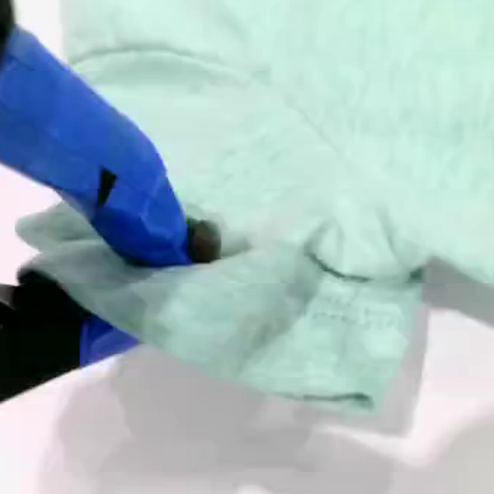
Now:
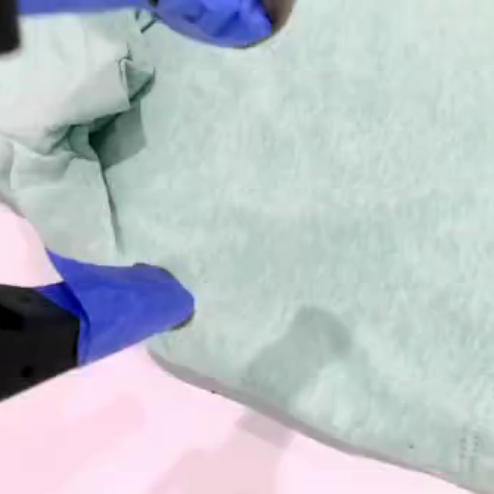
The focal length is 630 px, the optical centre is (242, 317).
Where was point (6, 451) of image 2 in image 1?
out of view
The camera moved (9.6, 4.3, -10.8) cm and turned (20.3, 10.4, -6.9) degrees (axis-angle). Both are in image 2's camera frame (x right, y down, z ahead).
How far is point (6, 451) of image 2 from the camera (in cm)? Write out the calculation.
Match in image 1: out of view, so can't triangulate
Depth by eye ~ 18.4 cm
